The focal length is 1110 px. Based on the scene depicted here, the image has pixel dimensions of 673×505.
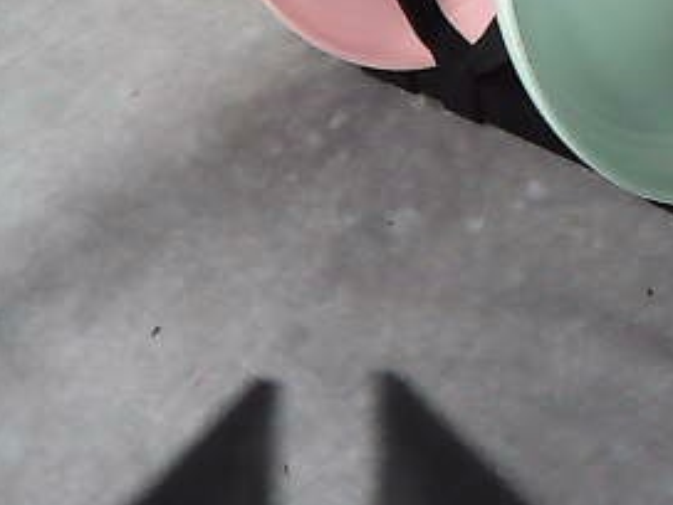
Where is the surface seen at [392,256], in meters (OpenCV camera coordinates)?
(0.025, 0.002, 0.495)

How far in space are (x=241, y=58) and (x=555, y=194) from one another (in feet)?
0.753

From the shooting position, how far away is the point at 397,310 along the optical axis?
0.476 meters

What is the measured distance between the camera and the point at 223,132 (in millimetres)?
597

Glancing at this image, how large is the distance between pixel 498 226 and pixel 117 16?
13.58 inches

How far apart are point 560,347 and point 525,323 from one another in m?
0.019

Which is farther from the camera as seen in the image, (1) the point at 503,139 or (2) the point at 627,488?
(1) the point at 503,139

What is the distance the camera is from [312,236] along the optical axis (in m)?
0.524

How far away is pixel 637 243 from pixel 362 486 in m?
0.143

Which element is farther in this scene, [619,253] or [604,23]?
[619,253]

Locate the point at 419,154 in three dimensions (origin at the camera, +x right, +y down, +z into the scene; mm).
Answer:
(39, -46, 525)

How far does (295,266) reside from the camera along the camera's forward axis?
0.516 m

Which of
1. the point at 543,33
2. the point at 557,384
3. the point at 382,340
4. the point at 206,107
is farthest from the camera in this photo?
the point at 206,107

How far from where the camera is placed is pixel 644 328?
422mm

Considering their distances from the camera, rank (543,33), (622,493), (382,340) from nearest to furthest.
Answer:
1. (543,33)
2. (622,493)
3. (382,340)

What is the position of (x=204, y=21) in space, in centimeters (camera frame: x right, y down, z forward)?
(-8.1, -14.1, 66.8)

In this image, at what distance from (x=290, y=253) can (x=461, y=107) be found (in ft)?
0.347

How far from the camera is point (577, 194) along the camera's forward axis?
47.2 cm

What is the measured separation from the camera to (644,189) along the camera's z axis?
384 mm

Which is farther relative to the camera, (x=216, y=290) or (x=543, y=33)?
(x=216, y=290)

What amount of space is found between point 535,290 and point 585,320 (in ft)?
0.084

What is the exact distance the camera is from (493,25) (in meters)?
0.516

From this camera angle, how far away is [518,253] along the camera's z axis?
0.467m
